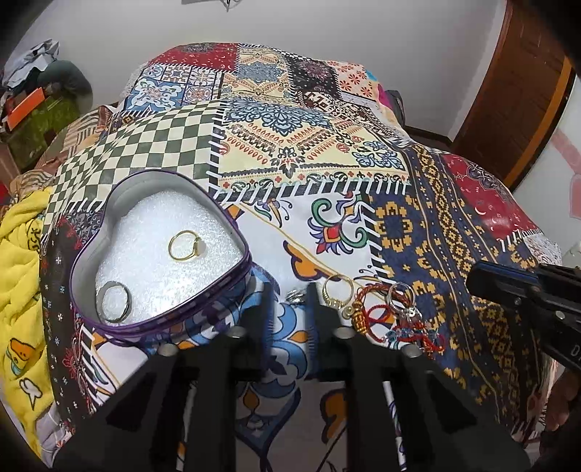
Input: The heart tin near (232, 281) is how far from the small silver charm near (295, 297) in inches?
Output: 1.6 in.
Input: The heart tin near (232, 281) is how far from the camera in inches?
Output: 3.9 in.
Input: The point at (122, 173) vs the point at (346, 73), which is nearer the lens?
Output: The point at (122, 173).
Input: From the camera, how far is the small silver charm near (295, 297) in inches?
Output: 4.9 in.
Input: Could you work out the distance between the point at (122, 173) and the point at (183, 69) in inches?
Output: 17.4 in.
